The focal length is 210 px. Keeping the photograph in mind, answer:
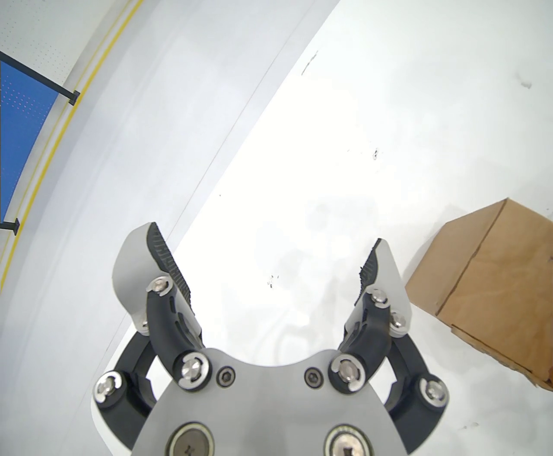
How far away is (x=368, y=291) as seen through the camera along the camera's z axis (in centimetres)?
8.4

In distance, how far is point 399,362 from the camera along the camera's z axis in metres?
0.074

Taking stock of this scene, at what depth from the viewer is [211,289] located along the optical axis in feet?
0.828

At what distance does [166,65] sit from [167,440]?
1.895 meters

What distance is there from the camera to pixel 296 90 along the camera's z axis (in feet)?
0.809

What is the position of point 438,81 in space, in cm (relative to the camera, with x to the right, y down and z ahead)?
(17.3, -15.4, 19.5)

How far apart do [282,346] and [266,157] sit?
0.701 ft

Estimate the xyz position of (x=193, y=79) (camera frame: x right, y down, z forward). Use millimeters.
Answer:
(-467, -956, 1247)

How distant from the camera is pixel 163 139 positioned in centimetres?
126.1

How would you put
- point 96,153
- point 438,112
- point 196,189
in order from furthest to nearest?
point 96,153 → point 196,189 → point 438,112

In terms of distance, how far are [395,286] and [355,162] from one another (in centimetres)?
16.3

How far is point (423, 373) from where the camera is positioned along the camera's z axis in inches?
2.64

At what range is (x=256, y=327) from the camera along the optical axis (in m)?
0.228

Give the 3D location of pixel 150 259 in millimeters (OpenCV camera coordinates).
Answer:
(-44, 10, 77)

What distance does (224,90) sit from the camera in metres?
1.155

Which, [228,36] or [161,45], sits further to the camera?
[161,45]

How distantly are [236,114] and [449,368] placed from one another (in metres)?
1.252

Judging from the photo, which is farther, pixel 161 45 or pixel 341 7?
pixel 161 45

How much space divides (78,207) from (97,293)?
674mm

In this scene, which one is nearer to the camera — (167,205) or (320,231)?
(320,231)

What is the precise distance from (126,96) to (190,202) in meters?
1.093

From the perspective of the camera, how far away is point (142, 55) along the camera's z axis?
1469 mm

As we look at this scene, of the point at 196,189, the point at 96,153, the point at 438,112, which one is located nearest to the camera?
the point at 438,112
